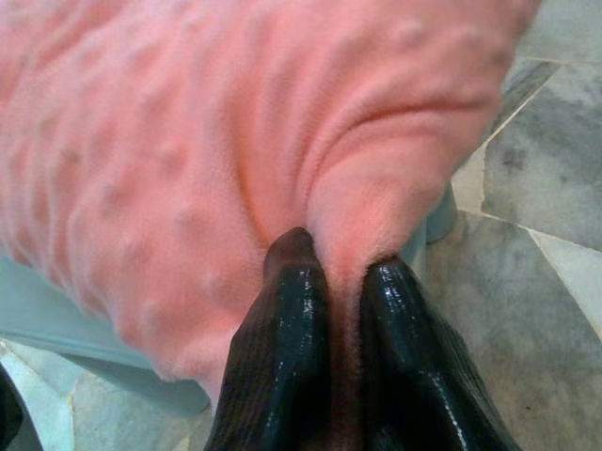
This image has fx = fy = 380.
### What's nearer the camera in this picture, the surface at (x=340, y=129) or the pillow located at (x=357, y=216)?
The pillow located at (x=357, y=216).

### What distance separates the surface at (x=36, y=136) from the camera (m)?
Approximately 0.151 m.

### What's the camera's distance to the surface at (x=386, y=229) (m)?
Approximately 0.077 m.

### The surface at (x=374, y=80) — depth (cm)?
Approximately 10.2 cm.

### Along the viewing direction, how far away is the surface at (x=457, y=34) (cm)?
Approximately 11.4 cm.

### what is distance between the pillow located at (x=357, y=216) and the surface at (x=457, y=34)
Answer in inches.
Approximately 2.9 in.

